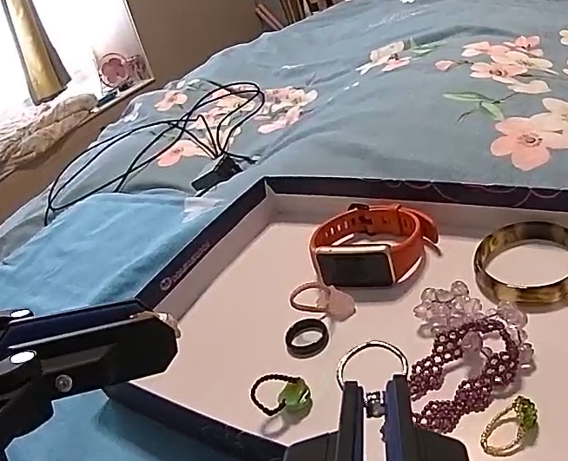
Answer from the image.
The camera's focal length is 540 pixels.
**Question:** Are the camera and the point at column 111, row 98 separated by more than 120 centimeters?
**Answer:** Yes

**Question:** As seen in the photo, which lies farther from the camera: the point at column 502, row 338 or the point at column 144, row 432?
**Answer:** The point at column 144, row 432

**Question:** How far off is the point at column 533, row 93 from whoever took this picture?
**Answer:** 54.4 centimeters

